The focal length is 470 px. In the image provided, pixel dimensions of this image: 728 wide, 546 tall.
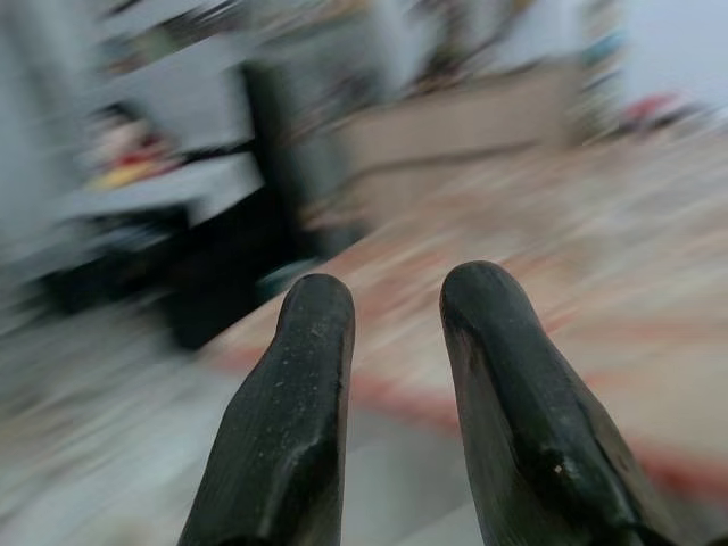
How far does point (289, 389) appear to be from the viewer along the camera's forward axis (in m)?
0.063

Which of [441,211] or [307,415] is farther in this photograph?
[441,211]

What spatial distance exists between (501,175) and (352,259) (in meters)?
0.434

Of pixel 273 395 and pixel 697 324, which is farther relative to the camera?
pixel 697 324

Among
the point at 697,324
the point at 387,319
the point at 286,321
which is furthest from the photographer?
the point at 387,319

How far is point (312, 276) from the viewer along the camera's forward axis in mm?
103

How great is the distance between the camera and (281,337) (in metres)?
0.076

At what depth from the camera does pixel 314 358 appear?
0.069 m

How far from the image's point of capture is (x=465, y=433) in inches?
3.69

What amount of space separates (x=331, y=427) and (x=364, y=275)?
498 mm

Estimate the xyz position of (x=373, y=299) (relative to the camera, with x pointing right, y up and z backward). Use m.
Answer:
(0.008, -0.027, -0.483)

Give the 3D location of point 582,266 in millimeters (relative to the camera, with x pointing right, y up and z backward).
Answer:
(216, 7, -454)

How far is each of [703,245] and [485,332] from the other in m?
0.481

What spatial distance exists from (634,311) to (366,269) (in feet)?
1.001

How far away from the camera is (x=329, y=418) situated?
6.0 cm

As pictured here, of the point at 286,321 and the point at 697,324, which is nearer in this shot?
the point at 286,321

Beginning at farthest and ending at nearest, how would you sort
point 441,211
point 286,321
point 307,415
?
point 441,211 > point 286,321 > point 307,415

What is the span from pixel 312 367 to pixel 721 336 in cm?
35.3

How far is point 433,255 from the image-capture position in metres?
0.570

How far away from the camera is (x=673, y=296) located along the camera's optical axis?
370mm

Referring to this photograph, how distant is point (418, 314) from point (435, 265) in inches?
4.95

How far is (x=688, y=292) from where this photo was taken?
0.372 metres

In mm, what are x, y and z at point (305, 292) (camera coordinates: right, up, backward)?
(-12, -4, -94)
